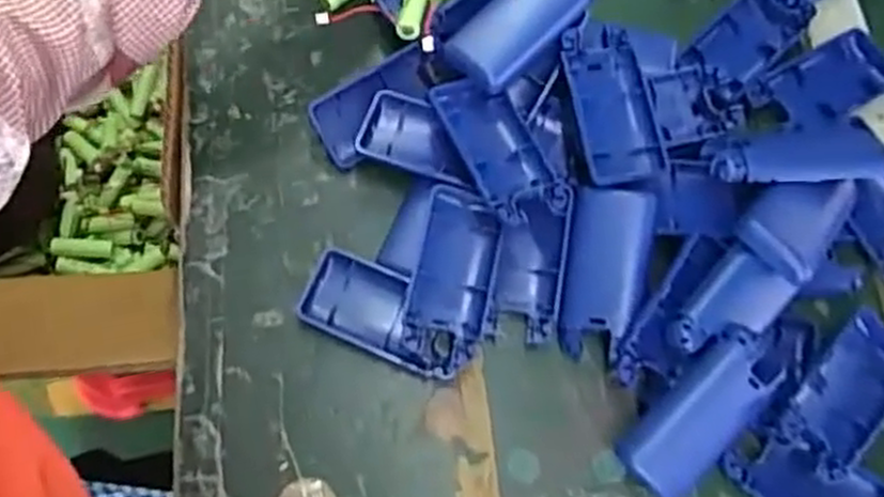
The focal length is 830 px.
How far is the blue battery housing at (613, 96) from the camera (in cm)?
46.3
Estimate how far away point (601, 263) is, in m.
0.436
